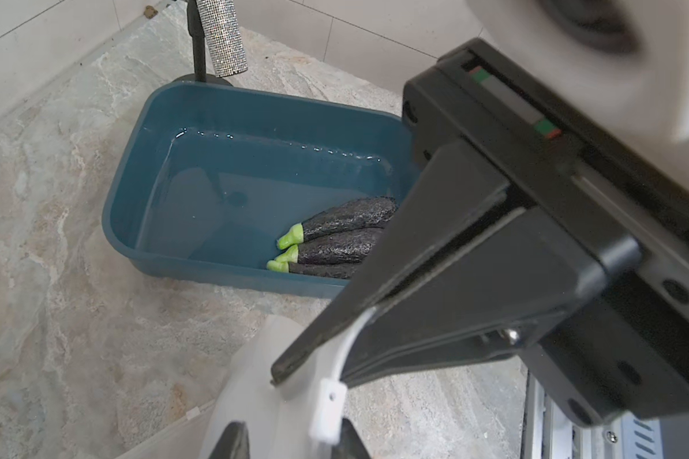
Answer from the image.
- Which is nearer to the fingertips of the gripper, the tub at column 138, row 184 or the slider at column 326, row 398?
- Go with the slider.
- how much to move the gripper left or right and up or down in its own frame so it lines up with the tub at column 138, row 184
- The gripper should go 17.5 cm to the left and 8.7 cm down.
